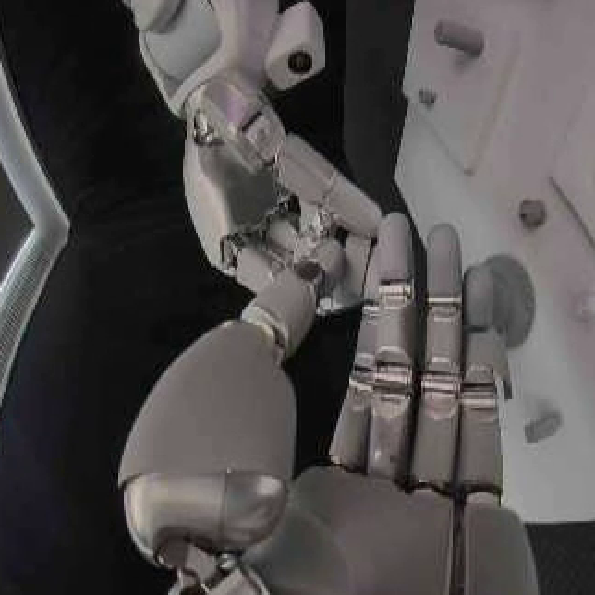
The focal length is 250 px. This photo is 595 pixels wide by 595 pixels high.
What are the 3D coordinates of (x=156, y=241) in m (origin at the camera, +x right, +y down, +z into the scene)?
(-0.694, -0.229, 1.125)

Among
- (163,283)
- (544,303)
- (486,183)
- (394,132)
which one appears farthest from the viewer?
(163,283)

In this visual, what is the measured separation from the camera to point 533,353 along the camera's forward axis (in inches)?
4.98

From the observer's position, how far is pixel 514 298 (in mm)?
133

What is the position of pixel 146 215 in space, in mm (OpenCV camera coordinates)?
(-849, -380, 1262)

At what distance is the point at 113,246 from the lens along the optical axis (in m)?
1.173

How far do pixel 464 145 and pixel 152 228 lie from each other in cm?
136.7

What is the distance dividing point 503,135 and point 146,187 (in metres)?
1.766

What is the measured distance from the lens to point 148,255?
1.076 metres

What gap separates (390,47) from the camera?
0.928 feet

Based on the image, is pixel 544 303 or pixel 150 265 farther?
pixel 150 265

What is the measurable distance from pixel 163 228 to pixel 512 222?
1345mm

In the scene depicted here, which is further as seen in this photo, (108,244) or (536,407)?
(108,244)

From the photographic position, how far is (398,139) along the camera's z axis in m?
0.329

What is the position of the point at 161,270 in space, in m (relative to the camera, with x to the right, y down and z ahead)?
(-0.590, -0.101, 1.008)

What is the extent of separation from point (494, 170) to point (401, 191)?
19.7 cm

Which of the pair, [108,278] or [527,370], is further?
[108,278]

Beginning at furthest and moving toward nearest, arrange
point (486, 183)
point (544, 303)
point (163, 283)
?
point (163, 283), point (486, 183), point (544, 303)

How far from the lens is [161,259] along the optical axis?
104.7 cm

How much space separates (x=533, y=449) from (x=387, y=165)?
383 mm

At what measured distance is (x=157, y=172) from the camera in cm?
135.0

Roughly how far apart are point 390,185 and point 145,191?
1.581m

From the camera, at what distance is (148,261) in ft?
3.465
